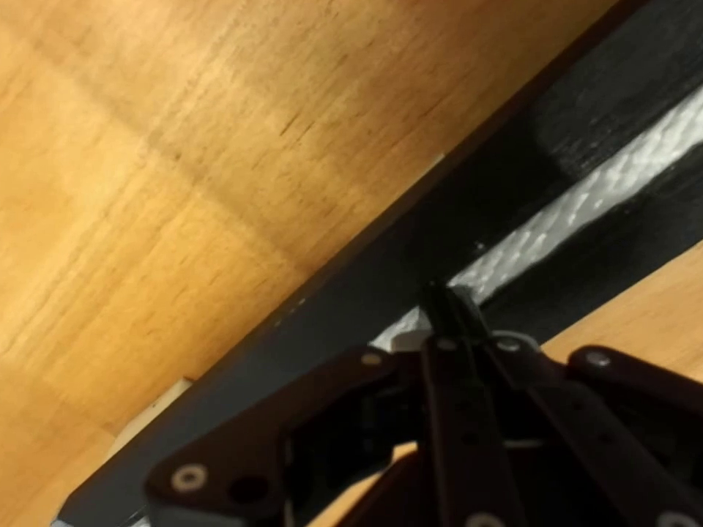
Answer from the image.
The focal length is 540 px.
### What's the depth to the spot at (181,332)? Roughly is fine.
26 centimetres

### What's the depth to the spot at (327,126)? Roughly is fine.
20 centimetres

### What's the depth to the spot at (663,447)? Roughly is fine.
11 centimetres

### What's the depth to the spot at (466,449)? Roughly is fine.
8 centimetres

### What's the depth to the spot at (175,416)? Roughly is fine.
21 centimetres

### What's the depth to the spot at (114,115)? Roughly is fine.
21 centimetres

